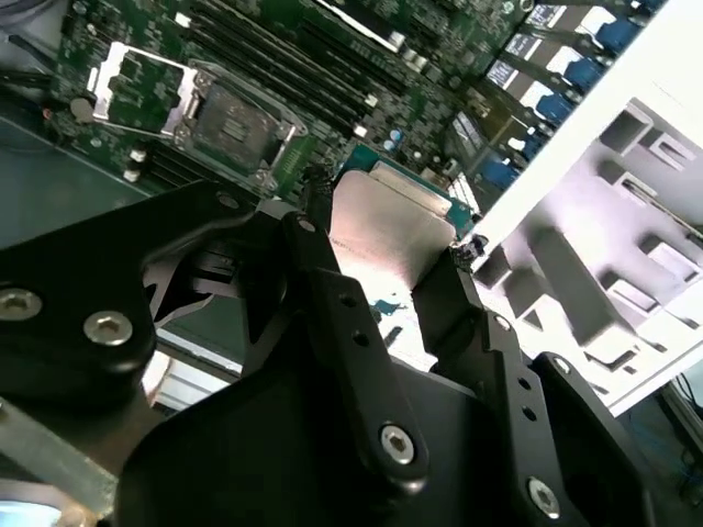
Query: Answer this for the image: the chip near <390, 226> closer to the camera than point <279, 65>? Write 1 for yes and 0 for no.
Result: 1
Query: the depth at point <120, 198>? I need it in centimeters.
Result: approx. 36.1 cm
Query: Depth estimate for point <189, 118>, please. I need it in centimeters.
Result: approx. 34.7 cm
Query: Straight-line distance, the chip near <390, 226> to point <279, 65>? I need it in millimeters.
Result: approx. 234 mm
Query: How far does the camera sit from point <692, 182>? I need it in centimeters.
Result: approx. 36.6 cm
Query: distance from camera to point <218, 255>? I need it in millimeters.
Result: approx. 103 mm
